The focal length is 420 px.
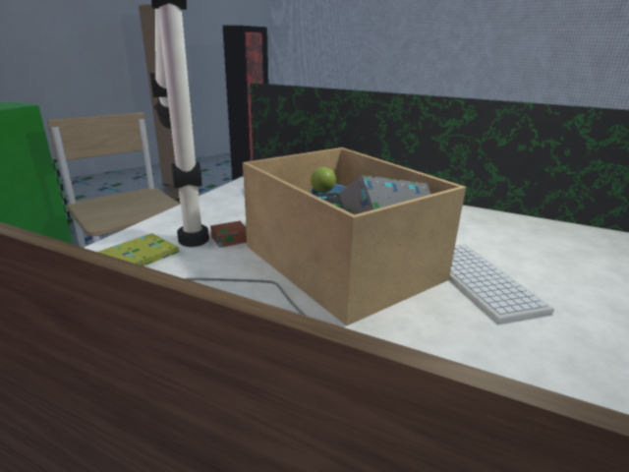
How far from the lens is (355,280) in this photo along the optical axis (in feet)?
2.486

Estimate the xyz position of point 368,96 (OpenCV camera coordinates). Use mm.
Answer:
(178, -461, 1397)

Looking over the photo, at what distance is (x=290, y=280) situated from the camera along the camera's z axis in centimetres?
93.1

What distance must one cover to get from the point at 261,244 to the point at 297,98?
71.9cm

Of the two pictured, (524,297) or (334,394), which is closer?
(334,394)

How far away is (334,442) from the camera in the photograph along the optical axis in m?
0.376

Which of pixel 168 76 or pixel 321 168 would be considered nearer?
pixel 168 76

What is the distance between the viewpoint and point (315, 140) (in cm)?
153.8

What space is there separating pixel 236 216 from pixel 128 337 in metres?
0.820

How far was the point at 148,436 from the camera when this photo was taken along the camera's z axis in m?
0.523

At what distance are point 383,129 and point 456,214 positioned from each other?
62.8 centimetres

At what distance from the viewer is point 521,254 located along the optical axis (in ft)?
3.536

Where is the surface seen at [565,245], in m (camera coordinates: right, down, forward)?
(0.674, 0.025, 1.132)

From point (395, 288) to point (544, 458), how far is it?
55.4 cm

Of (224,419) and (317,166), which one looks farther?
(317,166)

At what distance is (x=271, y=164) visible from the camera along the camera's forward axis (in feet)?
3.375

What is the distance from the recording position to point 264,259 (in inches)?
39.86
